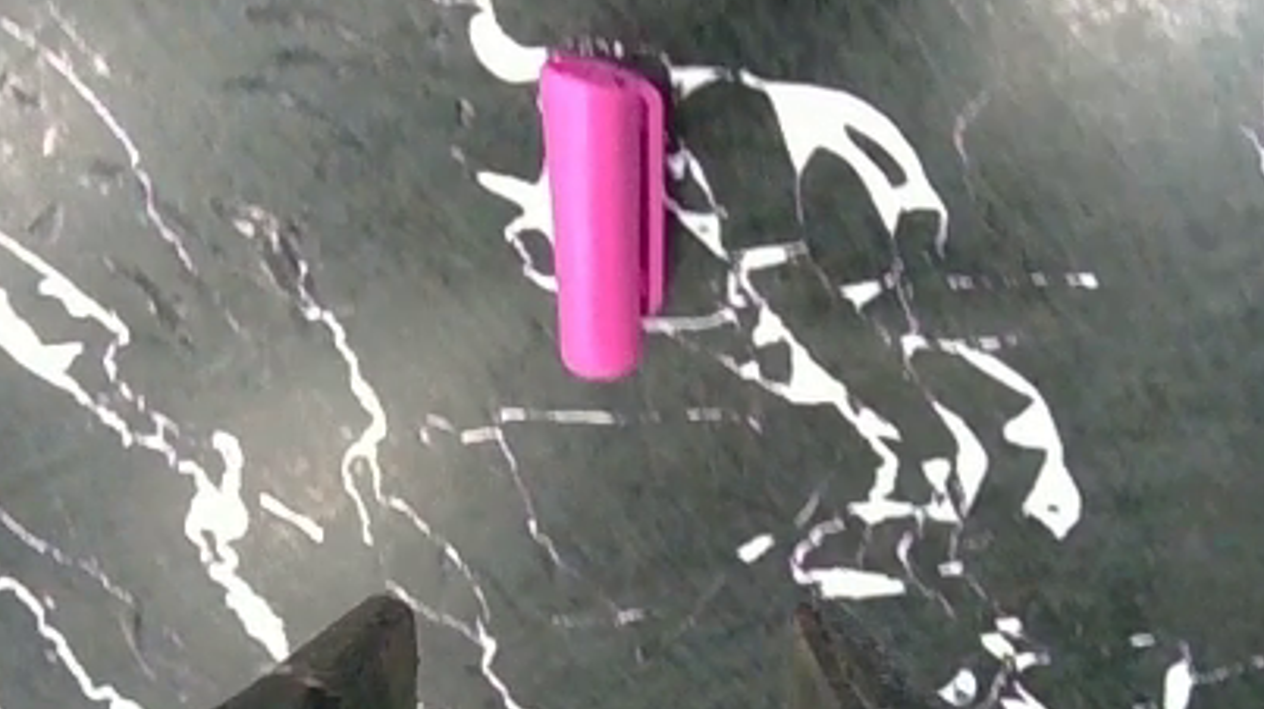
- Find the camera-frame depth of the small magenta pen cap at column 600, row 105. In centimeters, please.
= 16
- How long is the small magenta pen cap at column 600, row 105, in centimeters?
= 4
